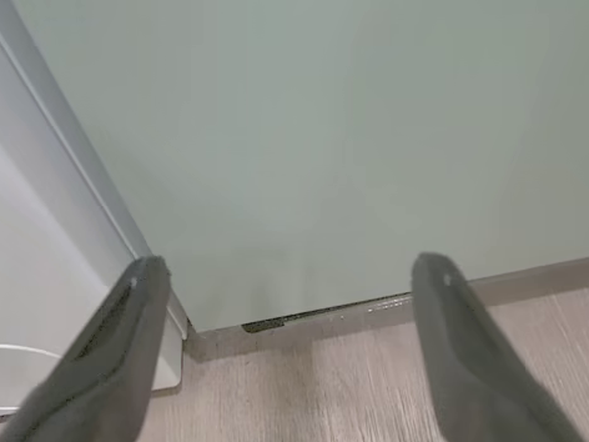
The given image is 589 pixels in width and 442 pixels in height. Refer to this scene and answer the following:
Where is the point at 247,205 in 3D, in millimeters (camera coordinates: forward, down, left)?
(358, -9, 27)

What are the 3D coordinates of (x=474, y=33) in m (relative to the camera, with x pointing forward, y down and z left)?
(0.291, -0.089, -0.085)

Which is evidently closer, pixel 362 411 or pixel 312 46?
pixel 312 46

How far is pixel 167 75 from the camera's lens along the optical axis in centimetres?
28.5

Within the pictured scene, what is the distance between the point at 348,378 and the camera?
51.3cm

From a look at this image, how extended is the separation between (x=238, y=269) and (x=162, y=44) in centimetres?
17.3

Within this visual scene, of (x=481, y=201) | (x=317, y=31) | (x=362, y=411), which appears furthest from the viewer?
(x=362, y=411)

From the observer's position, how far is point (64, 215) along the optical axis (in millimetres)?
333

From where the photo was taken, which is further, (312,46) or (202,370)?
(202,370)

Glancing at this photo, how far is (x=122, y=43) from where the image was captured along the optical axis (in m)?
0.271

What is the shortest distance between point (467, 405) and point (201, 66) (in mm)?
235

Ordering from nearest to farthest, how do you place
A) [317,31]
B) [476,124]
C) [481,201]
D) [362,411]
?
[317,31] < [476,124] < [481,201] < [362,411]

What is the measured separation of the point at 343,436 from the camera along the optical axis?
1.579 ft

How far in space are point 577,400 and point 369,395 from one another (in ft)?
0.522

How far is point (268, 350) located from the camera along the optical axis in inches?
21.41

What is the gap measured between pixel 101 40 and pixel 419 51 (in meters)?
0.147

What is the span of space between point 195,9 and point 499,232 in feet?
0.833

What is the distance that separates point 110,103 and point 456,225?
0.228 meters

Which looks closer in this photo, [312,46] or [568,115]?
[312,46]

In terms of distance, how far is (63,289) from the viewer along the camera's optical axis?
1.241 ft

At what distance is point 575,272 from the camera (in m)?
0.546

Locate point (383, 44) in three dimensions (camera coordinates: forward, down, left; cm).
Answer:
(28.8, -8.3, -4.2)

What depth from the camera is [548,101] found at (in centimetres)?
32.9
